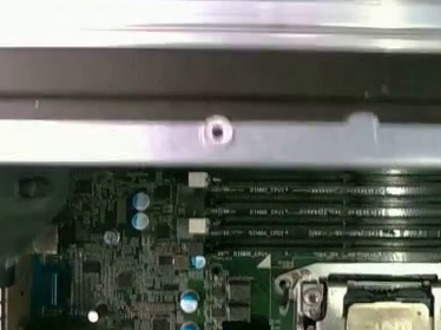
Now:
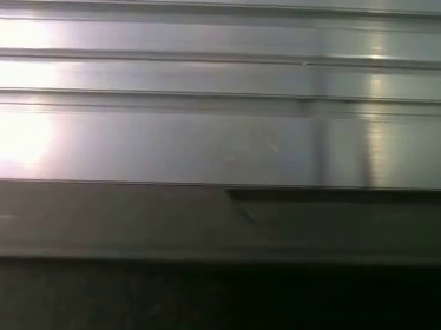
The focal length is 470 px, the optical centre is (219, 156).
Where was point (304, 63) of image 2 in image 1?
[430, 35]
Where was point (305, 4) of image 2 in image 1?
out of view
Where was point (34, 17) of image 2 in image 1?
out of view
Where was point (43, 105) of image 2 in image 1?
hidden
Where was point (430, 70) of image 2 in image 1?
out of view
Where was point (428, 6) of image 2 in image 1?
out of view
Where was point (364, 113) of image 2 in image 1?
out of view
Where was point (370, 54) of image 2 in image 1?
out of view
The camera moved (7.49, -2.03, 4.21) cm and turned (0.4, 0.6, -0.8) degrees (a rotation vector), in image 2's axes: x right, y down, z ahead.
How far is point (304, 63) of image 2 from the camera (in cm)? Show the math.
In image 1: (430, 35)
Lens distortion: small
Without the rotation = (430, 35) rotated by (-0.4, -0.6, 0.8) degrees = (425, 42)
Disparity in x = 425 - 304 = 121 px
Pixels from centre = 425 - 219 = 206 px
Depth = (focal length * move right - pixels from centre * move ahead) / disparity = (470 * 7.49 - 206 * 4.21) / 121 = (3520.3 - 867.26) / 121 = 2653.04 / 121 = 21.9 cm
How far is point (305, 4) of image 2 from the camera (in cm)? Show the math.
In image 1: out of view, so can't triangulate
Estimated depth ~ 20.8 cm
